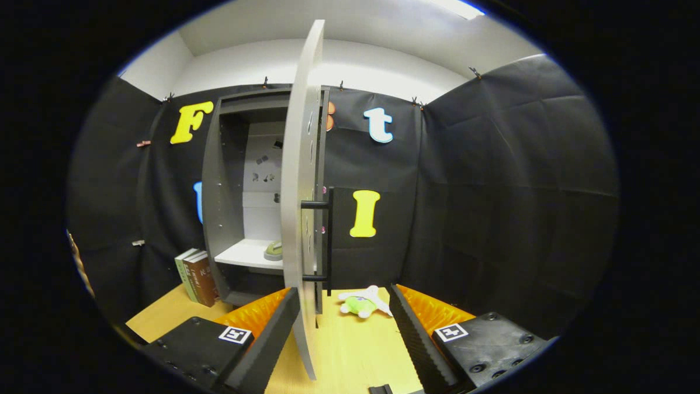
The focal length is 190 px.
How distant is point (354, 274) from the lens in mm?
1166

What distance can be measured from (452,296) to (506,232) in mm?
515

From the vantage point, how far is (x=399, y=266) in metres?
1.243

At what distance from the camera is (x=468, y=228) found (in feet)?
2.661

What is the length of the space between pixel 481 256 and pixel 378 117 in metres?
1.057

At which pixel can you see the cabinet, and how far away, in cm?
(227, 189), 62.2 cm

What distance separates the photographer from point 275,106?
51.1 cm

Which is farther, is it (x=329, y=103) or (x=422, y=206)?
(x=422, y=206)

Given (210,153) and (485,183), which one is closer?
(210,153)

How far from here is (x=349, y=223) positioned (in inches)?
44.07

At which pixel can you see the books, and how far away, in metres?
(196, 276), 0.519 metres

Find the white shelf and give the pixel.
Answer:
(245, 253)

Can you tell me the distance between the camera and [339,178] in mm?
1073

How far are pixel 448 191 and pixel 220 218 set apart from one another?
1.098m

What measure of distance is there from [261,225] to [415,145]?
3.495 ft

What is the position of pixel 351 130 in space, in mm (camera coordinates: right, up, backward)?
(10, 448, -1066)

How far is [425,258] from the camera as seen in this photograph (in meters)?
1.100

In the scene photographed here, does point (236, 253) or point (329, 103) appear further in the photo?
point (329, 103)

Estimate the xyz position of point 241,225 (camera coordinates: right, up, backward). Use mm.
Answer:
(-484, -138, -745)

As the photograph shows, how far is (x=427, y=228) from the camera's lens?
1.124m
